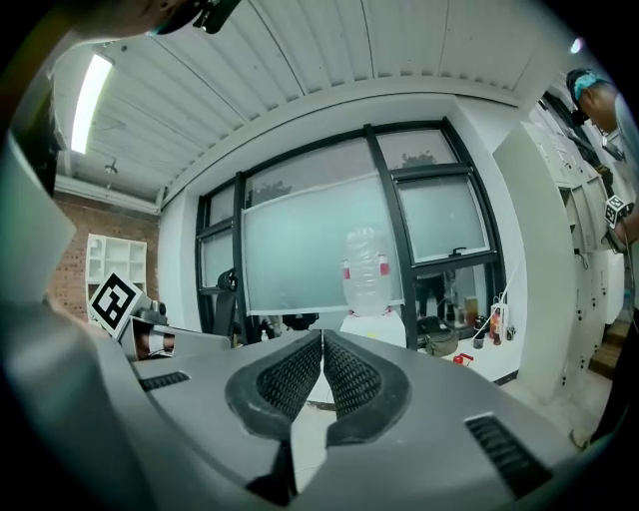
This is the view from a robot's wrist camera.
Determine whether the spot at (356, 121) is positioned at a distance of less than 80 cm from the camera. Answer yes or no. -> no
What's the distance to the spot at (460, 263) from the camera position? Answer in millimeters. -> Depth: 990 mm.
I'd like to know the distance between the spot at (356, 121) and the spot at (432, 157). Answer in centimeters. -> The distance is about 88.1 cm.
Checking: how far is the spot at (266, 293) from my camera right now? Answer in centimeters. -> I'd estimate 155.1 cm.
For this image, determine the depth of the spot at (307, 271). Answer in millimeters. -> Maybe 1435 mm.
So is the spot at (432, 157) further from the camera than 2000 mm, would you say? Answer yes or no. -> no
